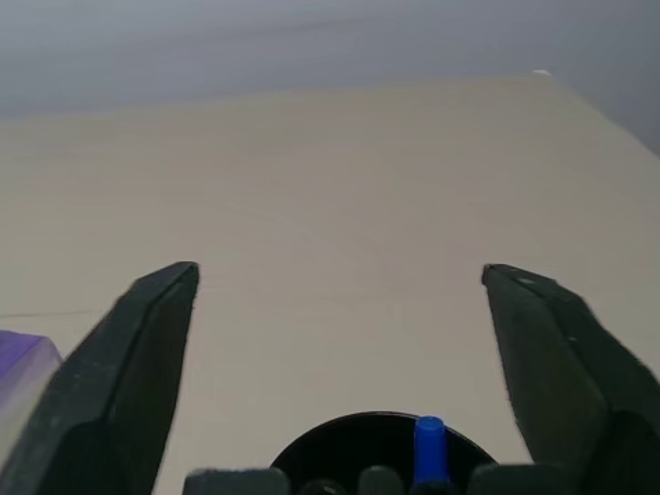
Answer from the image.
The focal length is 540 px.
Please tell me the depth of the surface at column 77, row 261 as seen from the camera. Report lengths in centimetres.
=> 53.2
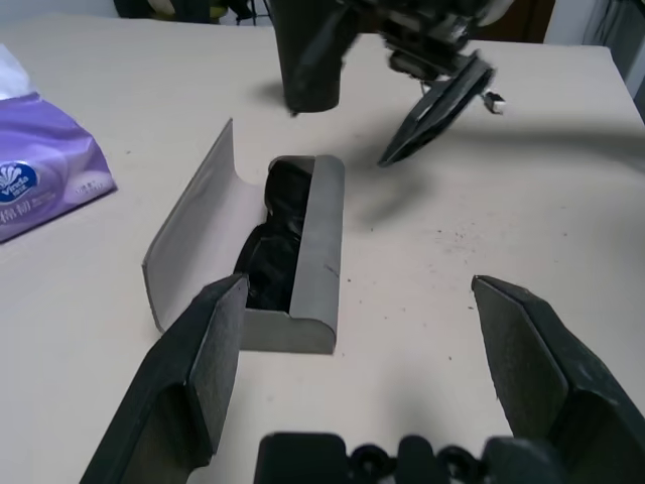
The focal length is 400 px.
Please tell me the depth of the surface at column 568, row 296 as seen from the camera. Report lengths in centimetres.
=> 20.7
